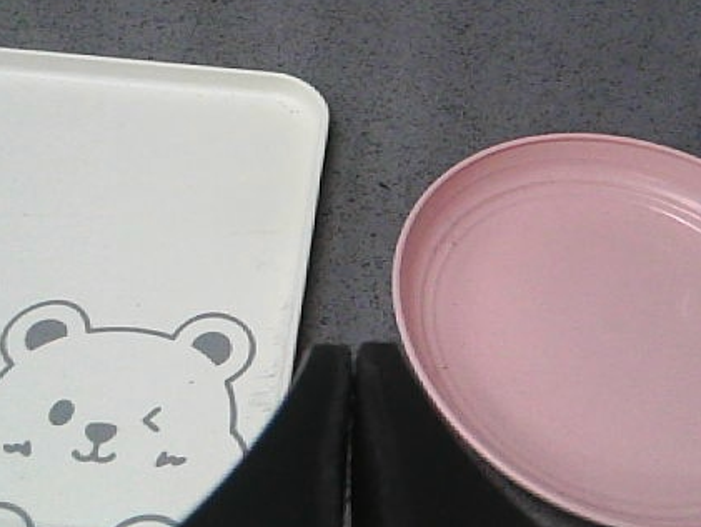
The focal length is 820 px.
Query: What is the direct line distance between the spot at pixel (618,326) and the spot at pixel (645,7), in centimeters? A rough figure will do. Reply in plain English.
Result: Taking depth into account, the spot at pixel (618,326) and the spot at pixel (645,7) are 27 centimeters apart.
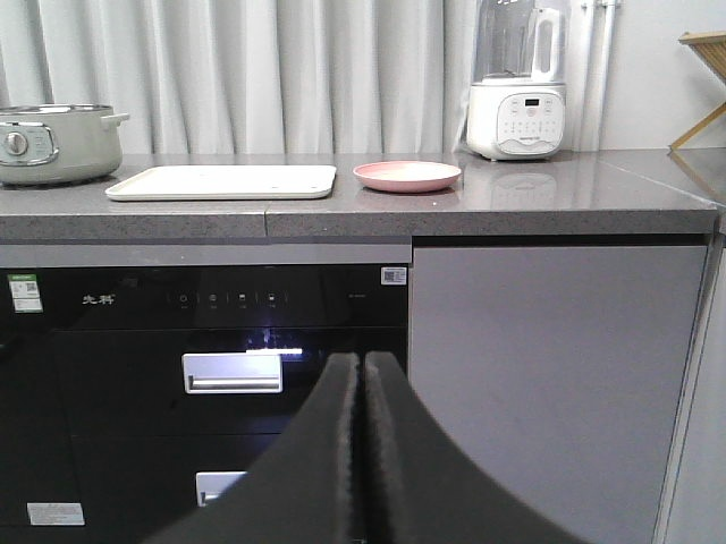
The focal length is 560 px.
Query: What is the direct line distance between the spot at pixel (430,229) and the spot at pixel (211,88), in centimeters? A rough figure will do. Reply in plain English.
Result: Taking depth into account, the spot at pixel (430,229) and the spot at pixel (211,88) are 81 centimeters apart.
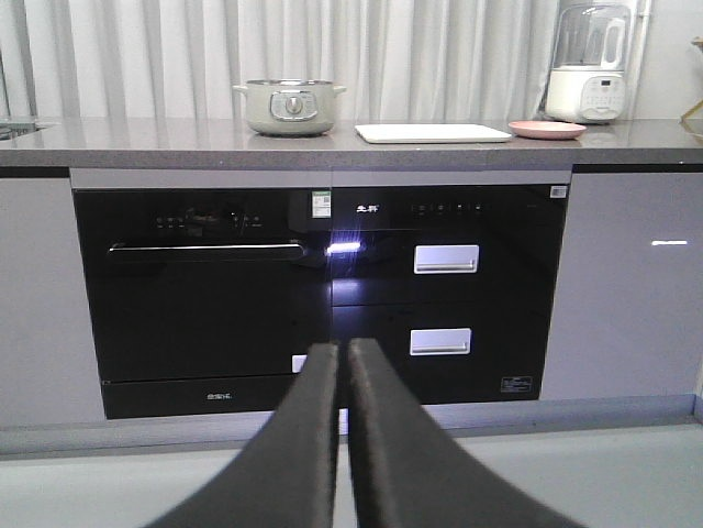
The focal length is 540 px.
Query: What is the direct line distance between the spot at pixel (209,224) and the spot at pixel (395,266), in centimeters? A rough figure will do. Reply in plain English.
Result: Taking depth into account, the spot at pixel (209,224) and the spot at pixel (395,266) are 47 centimeters apart.
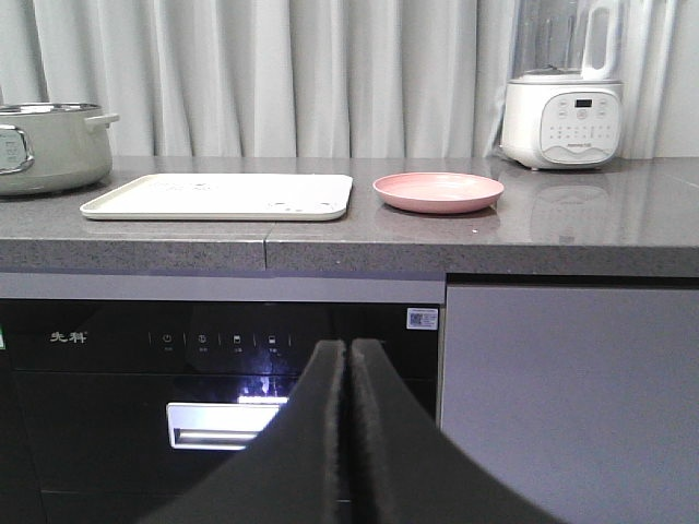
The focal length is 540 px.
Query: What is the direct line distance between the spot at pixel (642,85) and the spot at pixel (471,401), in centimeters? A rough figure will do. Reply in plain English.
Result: Taking depth into account, the spot at pixel (642,85) and the spot at pixel (471,401) are 85 centimeters apart.
